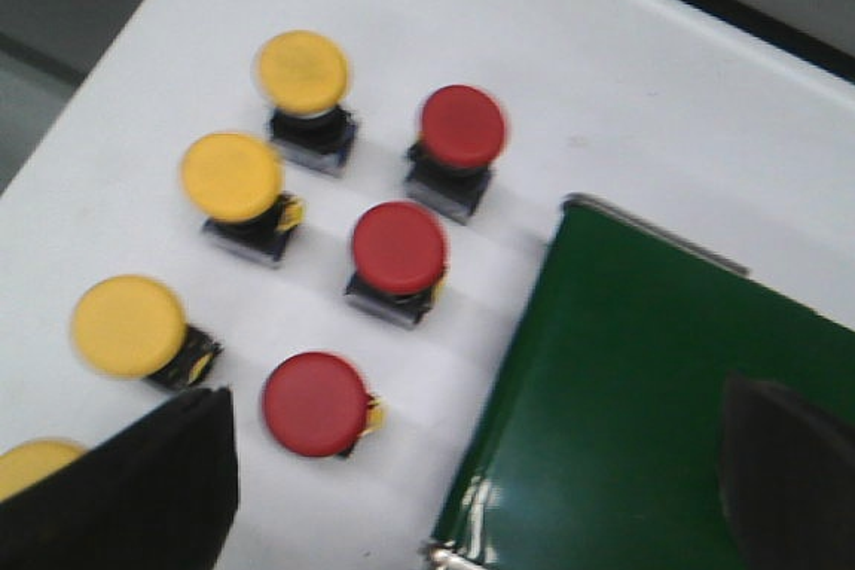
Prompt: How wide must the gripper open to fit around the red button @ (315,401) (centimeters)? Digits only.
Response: 3.7

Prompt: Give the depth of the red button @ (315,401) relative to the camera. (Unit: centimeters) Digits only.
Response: 26.0

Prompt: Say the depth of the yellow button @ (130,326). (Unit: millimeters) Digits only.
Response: 258

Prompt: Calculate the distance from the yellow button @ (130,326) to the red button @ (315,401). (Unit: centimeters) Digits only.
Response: 7.0

